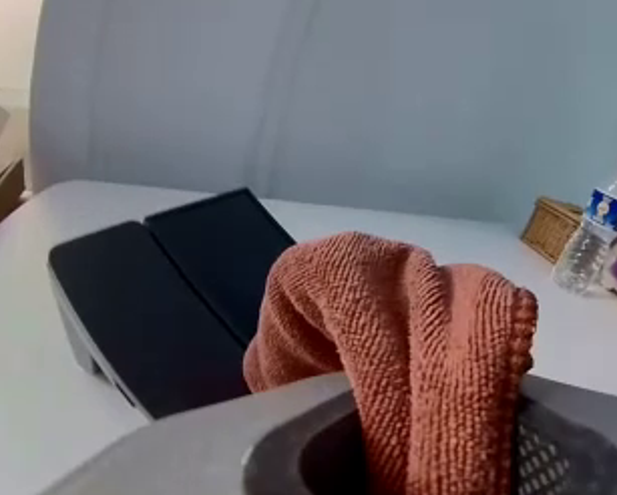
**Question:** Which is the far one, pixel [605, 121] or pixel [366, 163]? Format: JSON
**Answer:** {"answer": "pixel [605, 121]"}

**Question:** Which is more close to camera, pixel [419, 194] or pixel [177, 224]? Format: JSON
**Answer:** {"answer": "pixel [177, 224]"}

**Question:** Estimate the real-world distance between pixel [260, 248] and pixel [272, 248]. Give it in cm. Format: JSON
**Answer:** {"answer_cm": 0.8}

